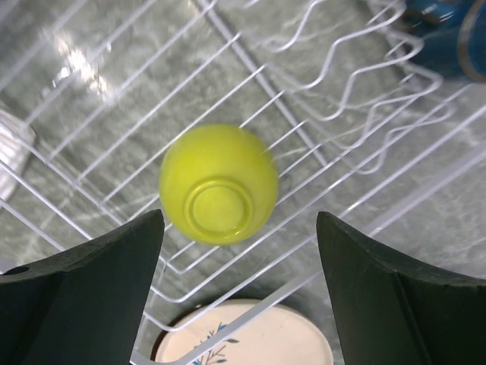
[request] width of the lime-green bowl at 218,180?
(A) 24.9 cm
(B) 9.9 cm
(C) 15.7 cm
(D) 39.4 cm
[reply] (B) 9.9 cm
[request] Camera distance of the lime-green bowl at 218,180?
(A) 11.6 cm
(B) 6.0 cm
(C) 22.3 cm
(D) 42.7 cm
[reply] (C) 22.3 cm
